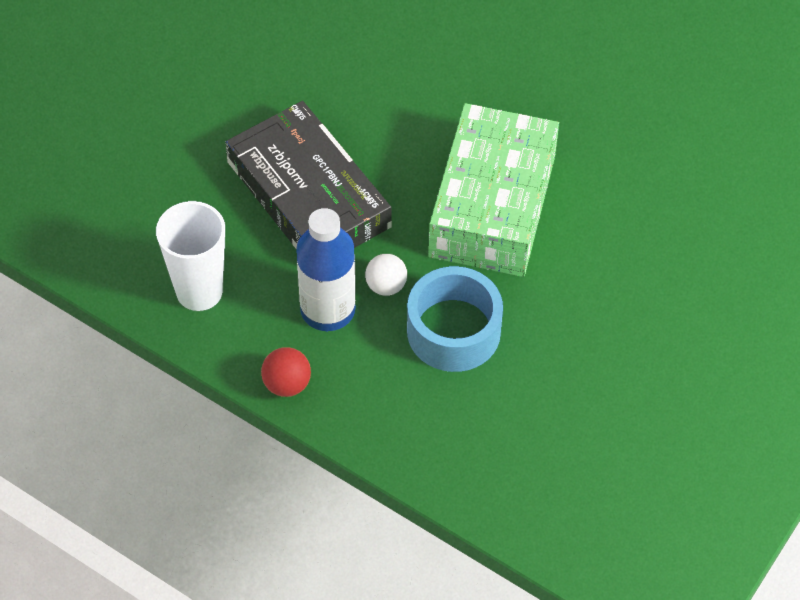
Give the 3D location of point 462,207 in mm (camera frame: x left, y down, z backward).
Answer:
(-64, -95, -2061)

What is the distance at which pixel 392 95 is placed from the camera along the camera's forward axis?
2218 mm

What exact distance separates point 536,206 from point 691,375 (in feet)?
0.765

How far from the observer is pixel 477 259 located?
2084 mm

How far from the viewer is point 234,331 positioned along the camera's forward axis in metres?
2.053

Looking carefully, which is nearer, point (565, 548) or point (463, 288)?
point (565, 548)

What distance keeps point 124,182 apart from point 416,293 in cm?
35.7

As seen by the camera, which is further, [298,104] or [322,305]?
[298,104]

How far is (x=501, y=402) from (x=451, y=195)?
0.223 m

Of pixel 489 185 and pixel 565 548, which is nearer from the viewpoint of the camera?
pixel 565 548

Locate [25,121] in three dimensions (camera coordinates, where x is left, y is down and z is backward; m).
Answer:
(0.408, -0.195, -2.194)

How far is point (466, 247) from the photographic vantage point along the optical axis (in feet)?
6.793

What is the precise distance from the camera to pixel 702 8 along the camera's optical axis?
7.508 feet

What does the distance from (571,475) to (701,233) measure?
32.4 centimetres

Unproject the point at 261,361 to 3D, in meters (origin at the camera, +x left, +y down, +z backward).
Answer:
(0.140, 0.062, -2.035)

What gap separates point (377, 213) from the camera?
2.085m

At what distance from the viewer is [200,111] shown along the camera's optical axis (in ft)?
7.230

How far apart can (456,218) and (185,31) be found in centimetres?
42.6

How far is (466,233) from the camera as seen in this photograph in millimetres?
2049

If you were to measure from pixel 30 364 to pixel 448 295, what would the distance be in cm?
113.6

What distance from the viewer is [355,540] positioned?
2873 millimetres
